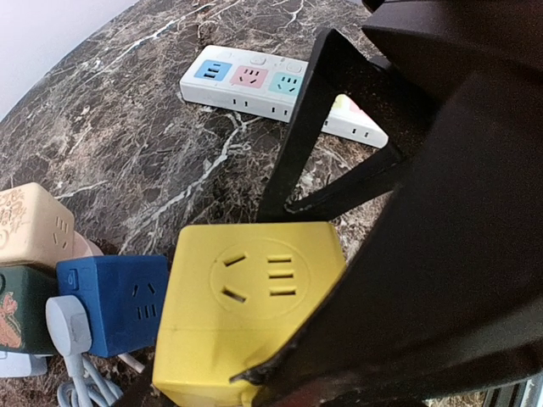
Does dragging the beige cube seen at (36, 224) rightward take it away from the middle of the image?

no

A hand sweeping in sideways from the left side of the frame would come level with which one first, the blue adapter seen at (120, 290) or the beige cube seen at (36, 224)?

the beige cube

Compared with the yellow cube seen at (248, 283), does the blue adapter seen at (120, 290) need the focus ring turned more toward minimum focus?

no

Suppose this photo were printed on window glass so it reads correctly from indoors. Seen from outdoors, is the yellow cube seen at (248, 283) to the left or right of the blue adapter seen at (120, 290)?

left

